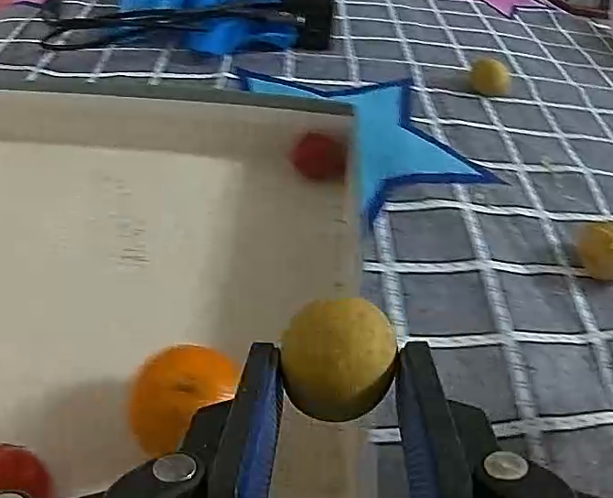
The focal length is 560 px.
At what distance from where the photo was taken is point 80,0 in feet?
1.366

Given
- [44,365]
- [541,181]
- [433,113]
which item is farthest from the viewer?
[433,113]

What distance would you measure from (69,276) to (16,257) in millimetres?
30

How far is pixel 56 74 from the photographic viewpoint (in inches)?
13.12

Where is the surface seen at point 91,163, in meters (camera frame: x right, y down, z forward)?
(-0.108, -0.042, 0.266)

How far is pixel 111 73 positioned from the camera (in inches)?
13.32

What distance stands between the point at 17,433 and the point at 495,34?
0.444m

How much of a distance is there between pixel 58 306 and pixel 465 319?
0.526 ft

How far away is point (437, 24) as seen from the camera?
1.434ft

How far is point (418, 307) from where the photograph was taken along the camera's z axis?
0.726 feet

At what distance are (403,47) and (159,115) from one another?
0.685 feet

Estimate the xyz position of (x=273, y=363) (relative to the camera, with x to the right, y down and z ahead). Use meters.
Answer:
(-0.007, 0.023, 0.112)

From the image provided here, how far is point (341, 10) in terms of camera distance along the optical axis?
439 millimetres

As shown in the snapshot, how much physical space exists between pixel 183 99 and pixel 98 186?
0.059 meters

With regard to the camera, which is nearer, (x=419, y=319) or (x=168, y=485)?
(x=168, y=485)

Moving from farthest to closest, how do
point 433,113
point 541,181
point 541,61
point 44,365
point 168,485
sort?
point 541,61
point 433,113
point 541,181
point 44,365
point 168,485

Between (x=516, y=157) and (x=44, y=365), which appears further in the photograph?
(x=516, y=157)

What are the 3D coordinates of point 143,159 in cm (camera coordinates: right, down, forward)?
(-8.2, -4.4, 27.0)

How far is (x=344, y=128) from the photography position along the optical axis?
0.862 ft

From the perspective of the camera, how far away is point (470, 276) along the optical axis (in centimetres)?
23.3

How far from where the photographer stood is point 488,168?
0.291 meters

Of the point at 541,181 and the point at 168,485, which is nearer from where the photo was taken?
the point at 168,485

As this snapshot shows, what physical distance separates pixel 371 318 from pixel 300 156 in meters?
0.160
